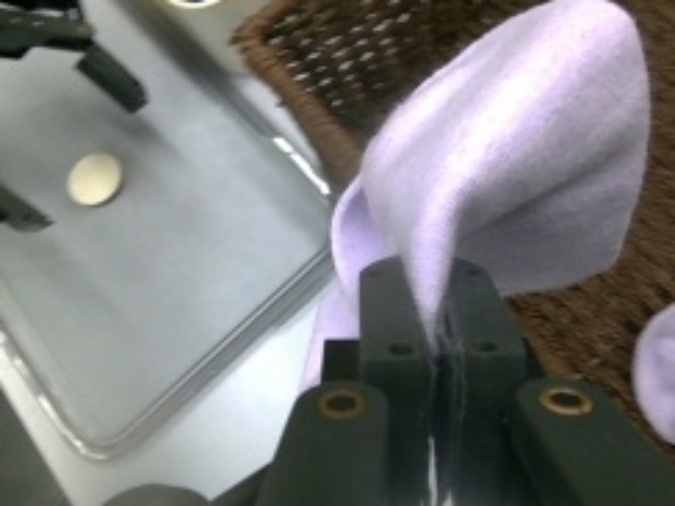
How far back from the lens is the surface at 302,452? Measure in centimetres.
~6.2 cm
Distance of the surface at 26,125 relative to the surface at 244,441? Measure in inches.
~10.2 in
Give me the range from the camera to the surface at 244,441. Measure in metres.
~0.319 m
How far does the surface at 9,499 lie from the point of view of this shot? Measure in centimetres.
~44.7 cm
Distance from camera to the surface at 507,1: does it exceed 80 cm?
nope
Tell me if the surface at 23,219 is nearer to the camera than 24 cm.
nope
